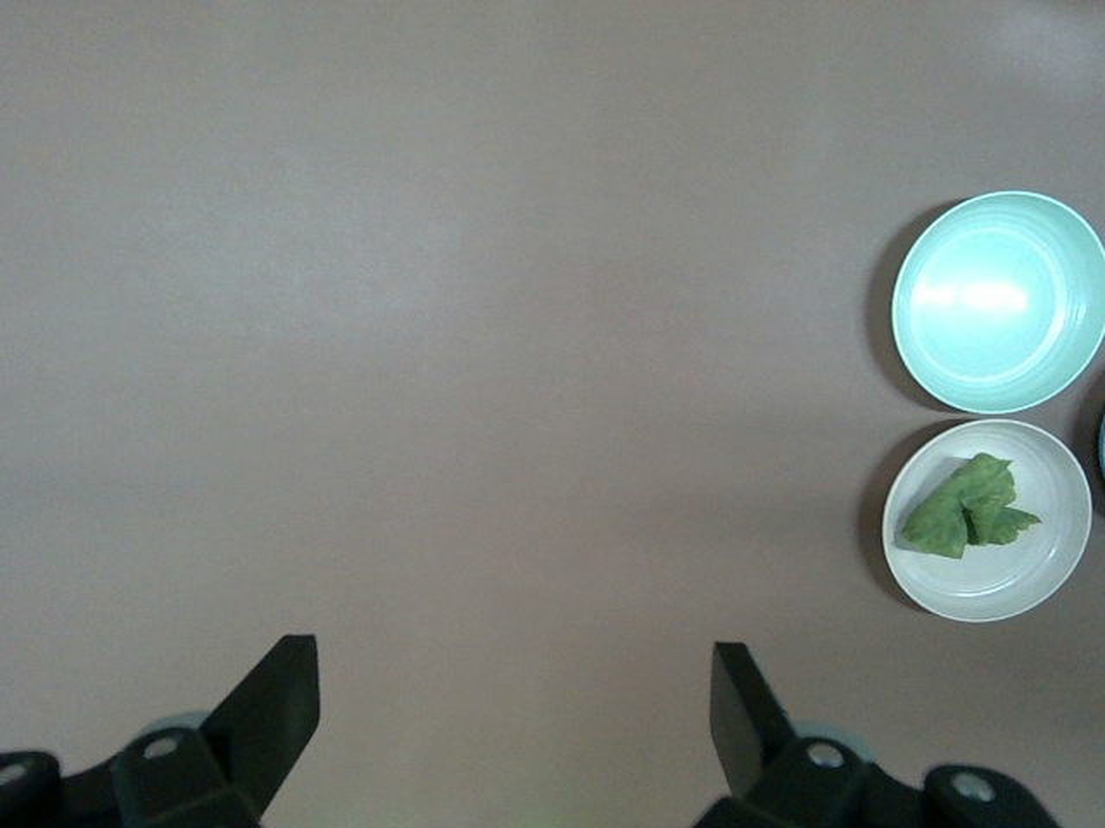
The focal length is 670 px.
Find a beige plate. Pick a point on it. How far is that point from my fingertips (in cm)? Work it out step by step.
Where the fingertips would meet: at (515, 674), depth ≈ 16.4 cm
Beige plate: at (1017, 580), depth ≈ 65.0 cm
Forward = object depth − fingertip depth = 65.0 − 16.4 = 48.6 cm
Right of the fingertips ≈ 46.1 cm
Down from the fingertips ≈ 9.4 cm
Total distance = √(forward² + right² + down²) = √(48.6² + 46.1² + 9.4²) = 67.6 cm
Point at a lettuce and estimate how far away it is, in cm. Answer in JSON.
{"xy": [969, 508], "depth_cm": 62.4}
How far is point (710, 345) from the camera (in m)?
0.627
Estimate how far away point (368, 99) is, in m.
0.596
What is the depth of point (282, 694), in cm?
13.1
